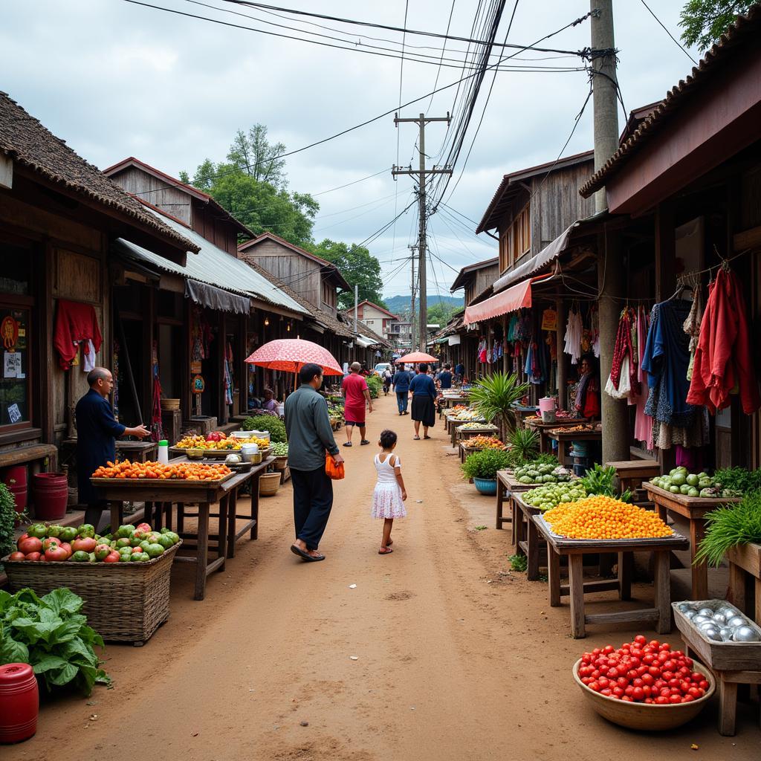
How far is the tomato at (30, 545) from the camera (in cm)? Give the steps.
Edges: (17, 545), (42, 545)
Real size ~ 20.4 cm
Apparent size = 42 - 17 = 25 px
Focal length ~ 690 px
Distance = focal length * real size / apparent size = 690 * 20.4 / 25 = 563.0 cm
